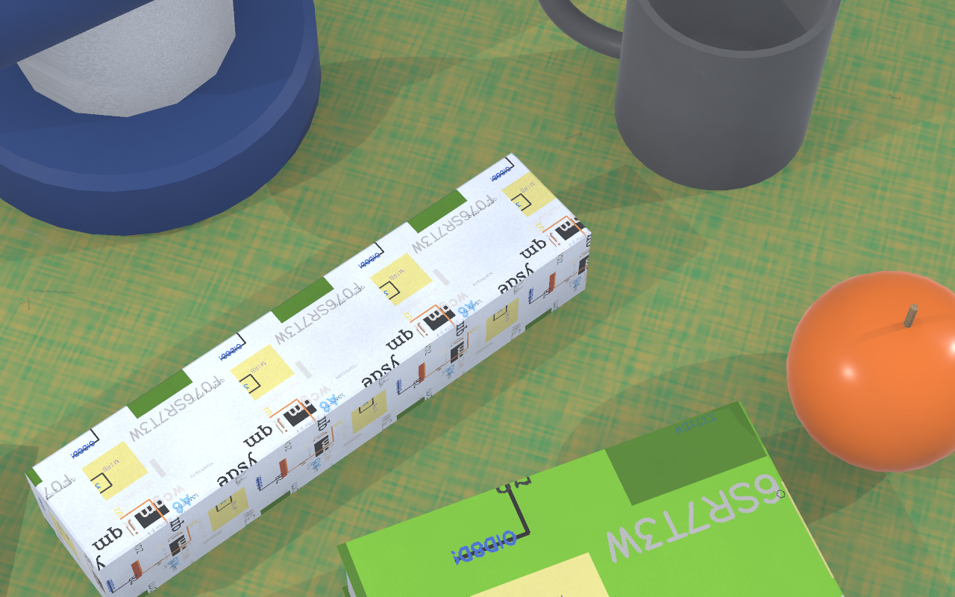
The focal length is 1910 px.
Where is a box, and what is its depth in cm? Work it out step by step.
Pixel: (310, 380)
Edge pixels: (65, 546), (572, 213)
Size in the image = sqrt((572 - 65)^2 + (546 - 213)^2) = 607 px
Real size ≈ 19.4 cm
Distance from the camera = focal length * real size / size in the image = 1910 * 19.4 / 607 = 61.0 cm
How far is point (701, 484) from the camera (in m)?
0.583
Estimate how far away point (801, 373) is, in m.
0.596
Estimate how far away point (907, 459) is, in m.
0.590
